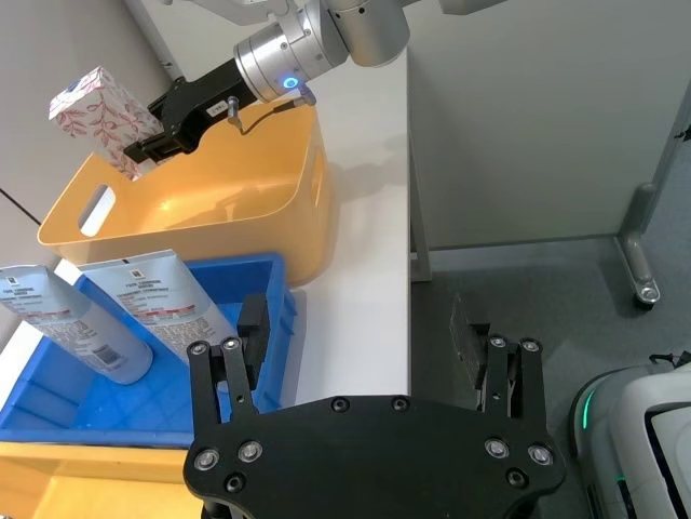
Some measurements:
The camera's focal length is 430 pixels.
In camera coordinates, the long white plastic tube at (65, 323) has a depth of 0.384 meters.
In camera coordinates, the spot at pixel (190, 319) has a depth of 0.348 meters.
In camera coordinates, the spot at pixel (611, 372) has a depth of 1.044 meters.
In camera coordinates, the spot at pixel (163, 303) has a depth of 0.330 meters.
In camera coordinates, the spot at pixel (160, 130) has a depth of 0.418 meters.
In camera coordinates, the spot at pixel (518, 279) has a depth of 1.358 meters.
